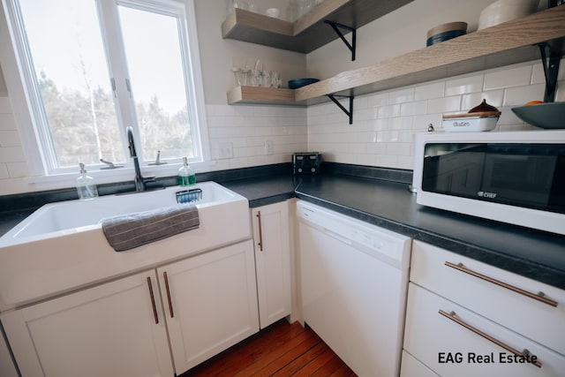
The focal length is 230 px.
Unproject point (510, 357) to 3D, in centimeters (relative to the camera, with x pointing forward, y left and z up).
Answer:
(63, -63, -46)

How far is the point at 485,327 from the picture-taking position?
668 millimetres

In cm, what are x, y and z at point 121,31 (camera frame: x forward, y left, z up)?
(136, 95, 93)

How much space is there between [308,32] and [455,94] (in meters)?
0.97

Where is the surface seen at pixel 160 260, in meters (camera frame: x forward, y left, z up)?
(1.00, 0.53, -0.31)

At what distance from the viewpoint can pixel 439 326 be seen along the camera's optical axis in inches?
30.6

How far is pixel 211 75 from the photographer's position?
1596 mm

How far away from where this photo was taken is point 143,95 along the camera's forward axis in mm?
1466

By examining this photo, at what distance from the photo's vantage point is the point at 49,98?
1.24m

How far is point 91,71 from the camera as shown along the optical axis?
1.31 m

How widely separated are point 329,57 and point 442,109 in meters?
0.94

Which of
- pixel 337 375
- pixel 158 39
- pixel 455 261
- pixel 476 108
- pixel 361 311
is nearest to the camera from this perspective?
pixel 455 261

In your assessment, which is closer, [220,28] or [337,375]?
[337,375]

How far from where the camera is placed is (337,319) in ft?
3.89

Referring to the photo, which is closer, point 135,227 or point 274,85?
point 135,227

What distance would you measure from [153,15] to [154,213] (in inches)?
51.8

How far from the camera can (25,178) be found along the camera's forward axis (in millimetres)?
1194

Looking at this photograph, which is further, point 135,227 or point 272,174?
point 272,174

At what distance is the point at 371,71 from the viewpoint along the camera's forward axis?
1.11 meters

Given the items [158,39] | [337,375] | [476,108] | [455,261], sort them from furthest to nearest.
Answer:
[158,39]
[337,375]
[476,108]
[455,261]

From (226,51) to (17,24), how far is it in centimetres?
105

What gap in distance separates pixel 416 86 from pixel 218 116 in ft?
4.14

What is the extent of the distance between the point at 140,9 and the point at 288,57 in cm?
103
